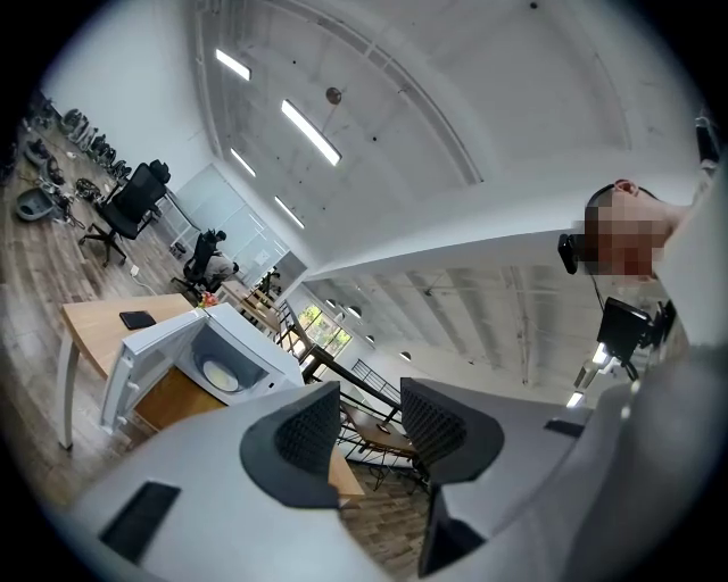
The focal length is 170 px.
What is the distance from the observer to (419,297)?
4.962 m

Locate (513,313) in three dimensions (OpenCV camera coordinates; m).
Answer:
(2.700, 0.346, 2.593)

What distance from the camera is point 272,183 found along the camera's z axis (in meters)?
4.742

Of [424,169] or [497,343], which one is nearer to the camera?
[424,169]

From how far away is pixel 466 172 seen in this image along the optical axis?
1556mm

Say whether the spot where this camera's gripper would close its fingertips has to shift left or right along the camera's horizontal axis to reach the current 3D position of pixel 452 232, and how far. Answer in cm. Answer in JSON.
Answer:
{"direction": "right", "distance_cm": 66.3}

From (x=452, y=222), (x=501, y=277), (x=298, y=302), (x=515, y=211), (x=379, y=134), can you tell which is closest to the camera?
(x=515, y=211)

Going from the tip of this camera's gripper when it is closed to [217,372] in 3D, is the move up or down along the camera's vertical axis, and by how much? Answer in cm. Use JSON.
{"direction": "down", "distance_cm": 25.6}

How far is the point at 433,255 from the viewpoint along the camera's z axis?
1265 millimetres

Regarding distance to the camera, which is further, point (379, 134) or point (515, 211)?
point (379, 134)

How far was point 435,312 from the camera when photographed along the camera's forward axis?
482.6 cm

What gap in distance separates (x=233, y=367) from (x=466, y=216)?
1.874 m

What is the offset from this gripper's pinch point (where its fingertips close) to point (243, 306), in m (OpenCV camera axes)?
(-1.600, 0.102, 1.845)

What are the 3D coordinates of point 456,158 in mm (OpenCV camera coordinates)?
(1014, -1537, 1510)

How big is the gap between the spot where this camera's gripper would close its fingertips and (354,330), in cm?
719.1

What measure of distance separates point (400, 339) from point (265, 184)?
25.937 ft

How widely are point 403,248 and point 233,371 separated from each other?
164.5 cm

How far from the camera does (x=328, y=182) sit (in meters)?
3.610

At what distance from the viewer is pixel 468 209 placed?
4.483 feet

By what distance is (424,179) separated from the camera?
2197mm

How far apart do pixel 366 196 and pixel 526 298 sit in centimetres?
346.4

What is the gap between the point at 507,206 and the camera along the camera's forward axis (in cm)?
94.8

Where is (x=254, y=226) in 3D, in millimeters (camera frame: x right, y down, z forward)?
(-3596, -2170, 4723)

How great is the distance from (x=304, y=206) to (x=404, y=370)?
7254mm

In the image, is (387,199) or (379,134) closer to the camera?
(379,134)

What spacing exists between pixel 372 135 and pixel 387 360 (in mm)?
7467

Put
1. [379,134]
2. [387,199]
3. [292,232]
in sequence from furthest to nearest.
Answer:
[292,232] > [387,199] > [379,134]
